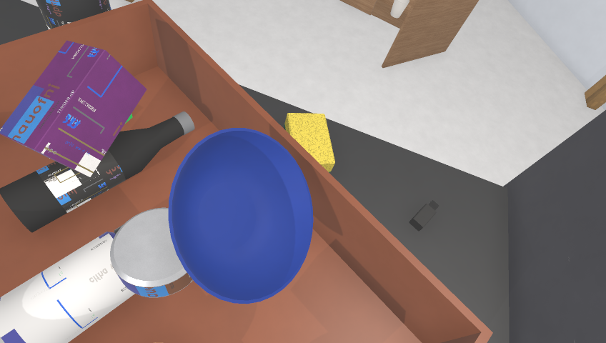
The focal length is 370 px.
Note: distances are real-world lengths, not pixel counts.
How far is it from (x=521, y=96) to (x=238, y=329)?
2.069m

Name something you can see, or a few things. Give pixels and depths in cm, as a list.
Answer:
- can (148, 256): 34.8 cm
- bowl (240, 216): 39.9 cm
- bottle (76, 188): 43.2 cm
- plug (424, 215): 55.5 cm

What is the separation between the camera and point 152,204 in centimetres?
49.2

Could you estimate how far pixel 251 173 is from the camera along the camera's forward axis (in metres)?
0.411

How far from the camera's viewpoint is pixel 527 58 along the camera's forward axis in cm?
217.7

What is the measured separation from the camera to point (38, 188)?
1.356ft

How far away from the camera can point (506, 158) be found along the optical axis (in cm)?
170.9

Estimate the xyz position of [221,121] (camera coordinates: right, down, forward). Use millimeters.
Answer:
(-121, -75, 550)

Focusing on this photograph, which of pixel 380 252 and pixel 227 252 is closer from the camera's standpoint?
pixel 227 252

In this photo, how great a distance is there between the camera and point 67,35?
47.2 centimetres

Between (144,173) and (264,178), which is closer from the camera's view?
(264,178)

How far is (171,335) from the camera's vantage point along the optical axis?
0.417 m

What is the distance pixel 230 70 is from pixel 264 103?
1.108m

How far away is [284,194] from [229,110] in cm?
16.4

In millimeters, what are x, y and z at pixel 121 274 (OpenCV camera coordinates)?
(-164, 94, 336)

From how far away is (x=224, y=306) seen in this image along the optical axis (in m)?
0.443

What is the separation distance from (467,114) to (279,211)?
5.429ft

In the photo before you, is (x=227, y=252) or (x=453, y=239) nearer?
(x=227, y=252)
